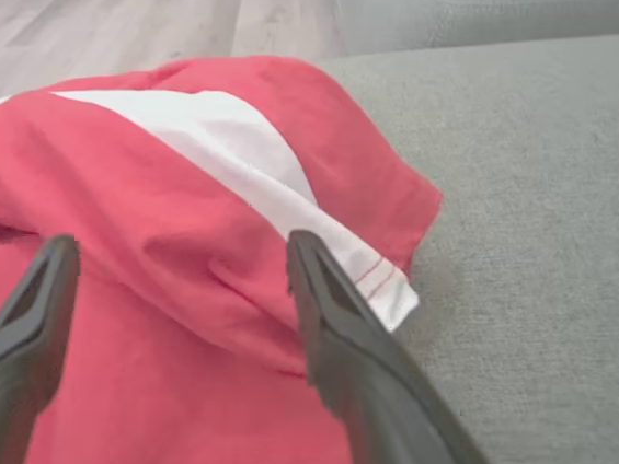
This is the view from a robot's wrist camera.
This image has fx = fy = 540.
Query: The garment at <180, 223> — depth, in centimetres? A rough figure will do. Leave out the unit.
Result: 15
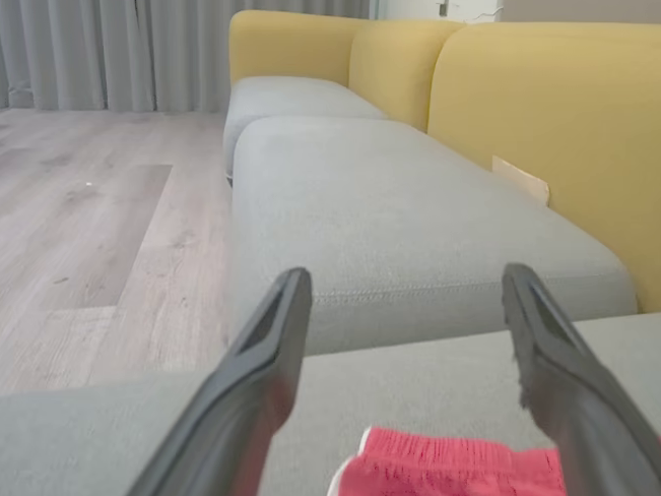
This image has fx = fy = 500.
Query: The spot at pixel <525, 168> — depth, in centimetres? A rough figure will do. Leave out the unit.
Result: 103
